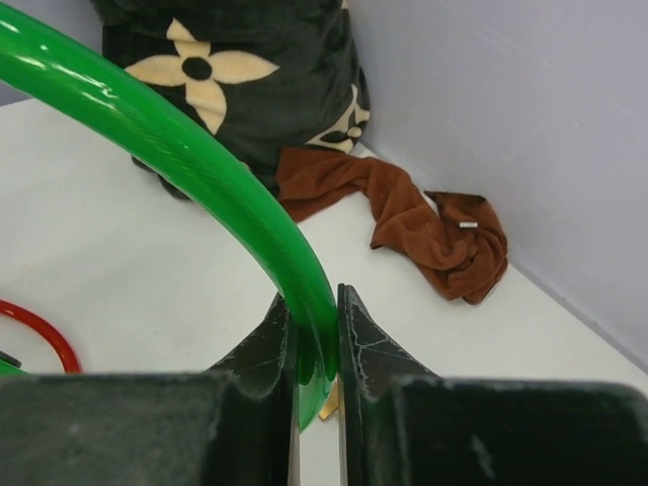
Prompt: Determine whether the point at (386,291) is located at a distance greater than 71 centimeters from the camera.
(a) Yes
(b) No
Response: b

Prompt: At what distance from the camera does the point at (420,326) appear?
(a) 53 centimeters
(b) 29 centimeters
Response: a

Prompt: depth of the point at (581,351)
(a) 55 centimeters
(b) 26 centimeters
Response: a

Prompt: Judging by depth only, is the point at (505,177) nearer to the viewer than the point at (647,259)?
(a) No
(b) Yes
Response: a

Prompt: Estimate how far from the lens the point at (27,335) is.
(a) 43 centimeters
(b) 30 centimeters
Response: a

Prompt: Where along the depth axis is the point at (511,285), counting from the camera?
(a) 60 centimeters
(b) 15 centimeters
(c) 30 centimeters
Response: a

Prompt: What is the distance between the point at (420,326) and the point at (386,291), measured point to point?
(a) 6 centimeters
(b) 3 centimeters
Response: a

